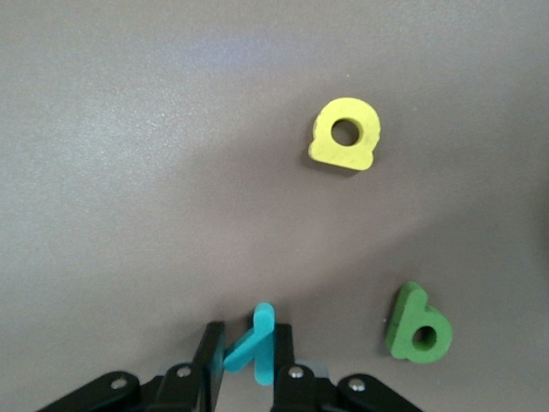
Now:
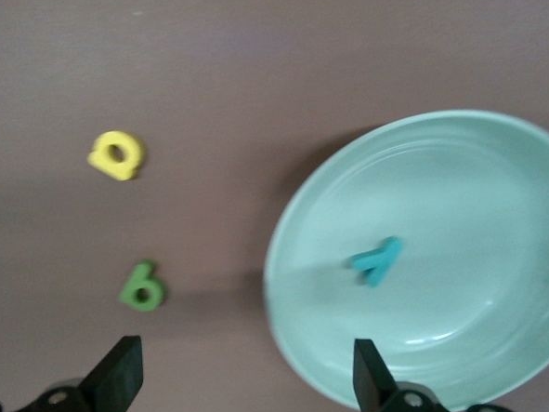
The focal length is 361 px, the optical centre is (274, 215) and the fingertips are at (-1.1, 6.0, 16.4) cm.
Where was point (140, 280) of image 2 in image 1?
[421, 313]
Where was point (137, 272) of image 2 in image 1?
[411, 300]
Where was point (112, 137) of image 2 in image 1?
[340, 107]
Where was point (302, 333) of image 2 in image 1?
out of view
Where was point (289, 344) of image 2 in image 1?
out of view
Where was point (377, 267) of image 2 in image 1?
out of view
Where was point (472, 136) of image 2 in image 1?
out of view
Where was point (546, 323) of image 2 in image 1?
out of view
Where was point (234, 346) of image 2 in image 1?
out of view
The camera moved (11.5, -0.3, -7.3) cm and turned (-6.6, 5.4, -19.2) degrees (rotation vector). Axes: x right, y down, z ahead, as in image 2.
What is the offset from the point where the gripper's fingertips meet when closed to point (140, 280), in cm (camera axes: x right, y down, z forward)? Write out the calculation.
Same point in image 1: (421, 313)
Lens distortion: small
Without the rotation = (421, 313) rotated by (6.6, -5.4, 19.2) degrees = (349, 303)
Parallax in x = 349 − 140 = 209 px
Pixels from centre = 349 − 274 = 75 px
Depth = (focal length × move right − pixels from centre × move ahead) / parallax = (361 × 11.5 − 75 × (-7.3)) / 209 = (4151.5 − (-547.5)) / 209 = 4699 / 209 = 22.5 cm
Right of the camera = (x − centre x) × depth / focal length = (140 − 274) × 22.5 / 361 = -8.4 cm
Down from the camera = (y − centre y) × depth / focal length = (280 − 215) × 22.5 / 361 = 4.1 cm
Offset = (right, down, depth) − fingertips = (-8.4, 4.1, 22.5) − (-1.1, 6.0, 16.4) = (-7.3, -1.9, 6.1) cm
Between the fingers? no
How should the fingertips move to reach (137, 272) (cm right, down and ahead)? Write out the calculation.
Same point in image 1: (411, 300)
Lens distortion: small
Without the rotation = (411, 300) rotated by (6.6, -5.4, 19.2) degrees = (344, 289)
Parallax in x = 344 − 137 = 207 px
Pixels from centre = 344 − 274 = 70 px
Depth = (focal length × move right − pixels from centre × move ahead) / parallax = (361 × 11.5 − 70 × (-7.3)) / 207 = (4151.5 − (-511)) / 207 = 4662.5 / 207 = 22.5 cm
Right of the camera = (x − centre x) × depth / focal length = (137 − 274) × 22.5 / 361 = -8.5 cm
Down from the camera = (y − centre y) × depth / focal length = (272 − 215) × 22.5 / 361 = 3.6 cm
Offset = (right, down, depth) − fingertips = (-8.5, 3.6, 22.5) − (-1.1, 6.0, 16.4) = (-7.4, -2.4, 6.1) cm
Between the fingers? no
